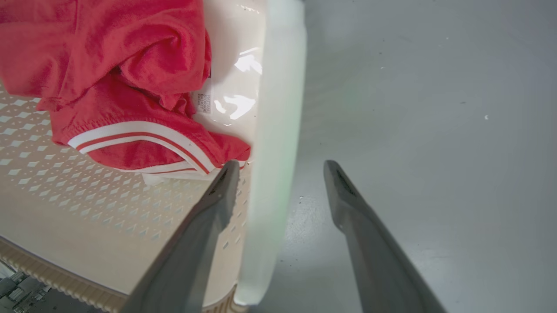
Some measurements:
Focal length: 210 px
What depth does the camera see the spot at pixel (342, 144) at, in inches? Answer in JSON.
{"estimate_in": 8.8}
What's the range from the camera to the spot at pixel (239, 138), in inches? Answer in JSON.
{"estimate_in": 9.8}
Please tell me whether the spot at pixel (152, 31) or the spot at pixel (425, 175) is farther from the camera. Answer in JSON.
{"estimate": "spot at pixel (425, 175)"}
